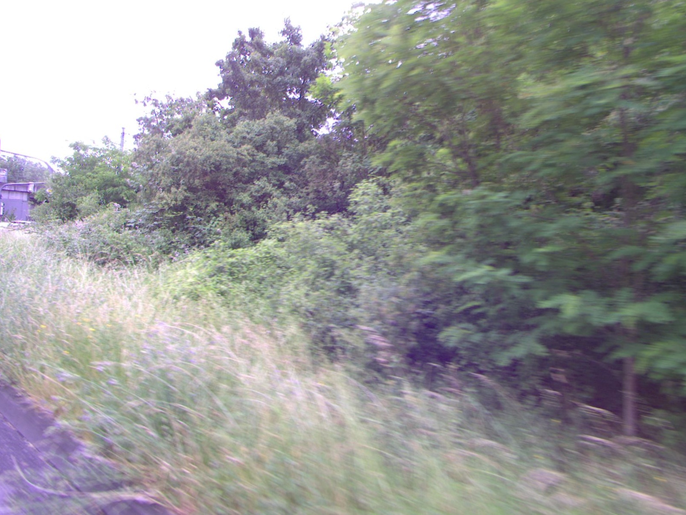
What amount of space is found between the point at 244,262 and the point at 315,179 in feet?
16.6

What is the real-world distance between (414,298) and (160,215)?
11.1m

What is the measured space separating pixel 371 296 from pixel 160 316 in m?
2.61

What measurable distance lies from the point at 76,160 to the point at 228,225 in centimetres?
2034

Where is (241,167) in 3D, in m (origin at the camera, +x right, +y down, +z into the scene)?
(-3.27, -2.78, 13.66)

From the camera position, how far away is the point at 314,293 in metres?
6.08

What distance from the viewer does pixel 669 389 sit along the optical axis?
3049mm

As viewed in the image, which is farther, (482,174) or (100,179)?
(100,179)

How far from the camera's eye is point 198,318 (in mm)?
5337

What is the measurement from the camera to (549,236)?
288 centimetres

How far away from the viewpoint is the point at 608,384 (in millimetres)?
4243

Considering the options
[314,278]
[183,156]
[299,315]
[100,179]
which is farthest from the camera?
[100,179]

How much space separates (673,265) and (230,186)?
12.5 meters

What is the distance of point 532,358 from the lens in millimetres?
3168

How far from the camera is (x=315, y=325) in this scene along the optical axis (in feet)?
16.5

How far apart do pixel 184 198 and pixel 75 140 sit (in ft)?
65.7

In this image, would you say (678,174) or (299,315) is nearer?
(678,174)

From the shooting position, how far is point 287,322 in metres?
5.30

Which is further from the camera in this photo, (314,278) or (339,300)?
(314,278)

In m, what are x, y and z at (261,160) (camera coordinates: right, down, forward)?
(-2.46, -2.81, 12.84)

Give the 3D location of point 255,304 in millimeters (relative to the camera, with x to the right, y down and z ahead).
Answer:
(-1368, 699, 6566)

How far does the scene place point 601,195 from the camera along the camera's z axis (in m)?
2.79

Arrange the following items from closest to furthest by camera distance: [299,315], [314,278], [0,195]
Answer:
1. [299,315]
2. [314,278]
3. [0,195]
